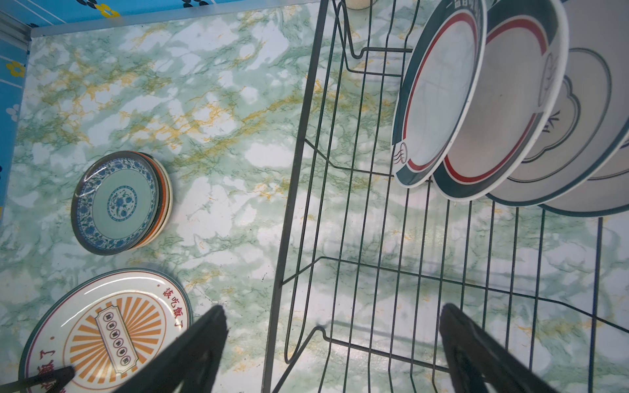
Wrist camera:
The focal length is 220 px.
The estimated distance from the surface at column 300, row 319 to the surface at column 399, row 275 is 6.0 inches.
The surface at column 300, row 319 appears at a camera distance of 12.4 inches.
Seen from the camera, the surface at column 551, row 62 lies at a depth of 5.7 inches.
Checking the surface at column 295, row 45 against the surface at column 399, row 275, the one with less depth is the surface at column 399, row 275.
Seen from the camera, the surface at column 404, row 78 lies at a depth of 12.0 inches.
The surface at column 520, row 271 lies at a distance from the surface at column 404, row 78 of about 11.1 inches.
